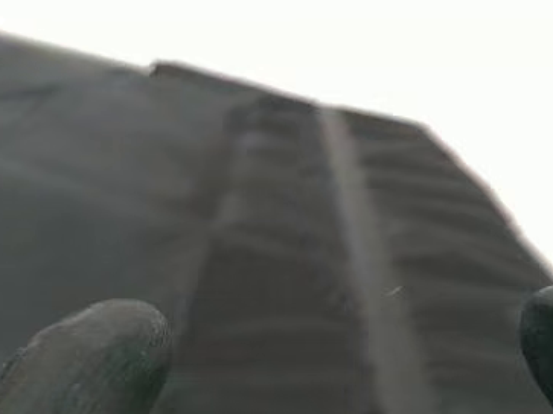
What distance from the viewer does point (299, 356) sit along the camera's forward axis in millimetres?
244

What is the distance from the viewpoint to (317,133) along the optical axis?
1.844ft

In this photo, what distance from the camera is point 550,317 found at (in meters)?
0.090

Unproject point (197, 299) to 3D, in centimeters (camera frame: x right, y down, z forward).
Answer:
(-3.4, 4.0, 26.4)

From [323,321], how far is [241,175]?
15.9 cm

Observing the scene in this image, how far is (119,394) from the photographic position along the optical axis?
0.076 meters

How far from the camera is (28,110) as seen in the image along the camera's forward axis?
410 millimetres

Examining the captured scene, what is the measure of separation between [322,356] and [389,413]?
3.7 centimetres

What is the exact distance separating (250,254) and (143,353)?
0.765 feet

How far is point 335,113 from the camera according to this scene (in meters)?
0.641

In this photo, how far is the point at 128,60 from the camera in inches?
23.67

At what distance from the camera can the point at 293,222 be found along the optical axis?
14.32 inches

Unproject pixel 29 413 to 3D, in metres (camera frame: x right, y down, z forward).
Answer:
(-0.026, 0.022, 0.064)

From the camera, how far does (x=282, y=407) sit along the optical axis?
0.212 meters

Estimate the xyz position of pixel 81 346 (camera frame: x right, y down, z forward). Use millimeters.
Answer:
(-24, 17, 76)
